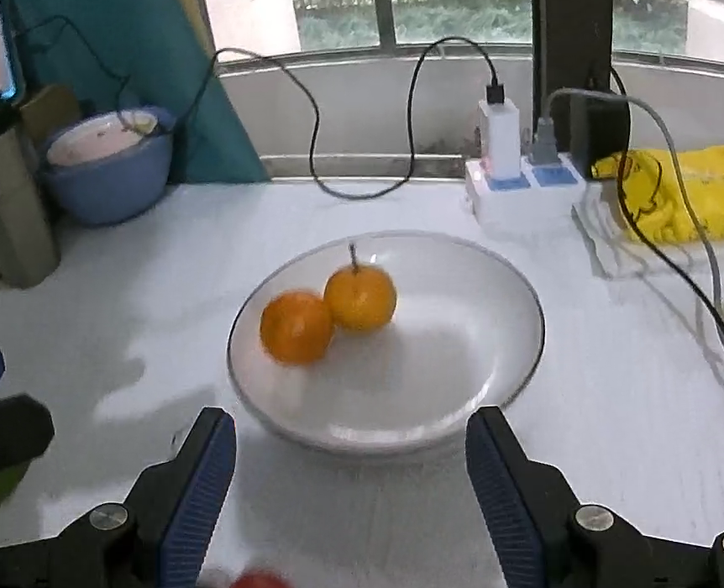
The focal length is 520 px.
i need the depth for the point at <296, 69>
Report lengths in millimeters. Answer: About 1819 millimeters.
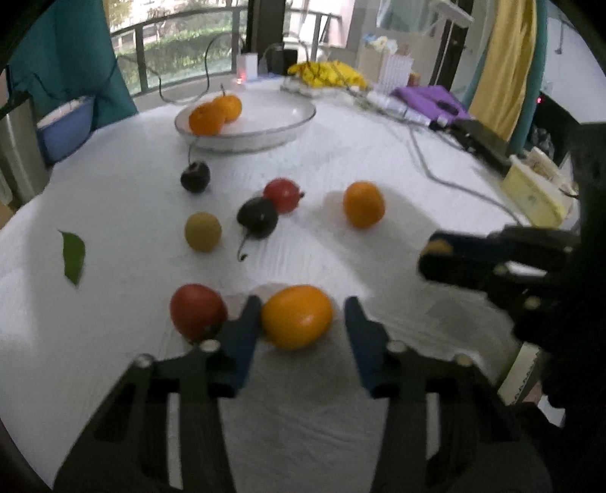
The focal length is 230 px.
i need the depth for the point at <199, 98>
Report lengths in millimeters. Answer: About 359 millimeters.
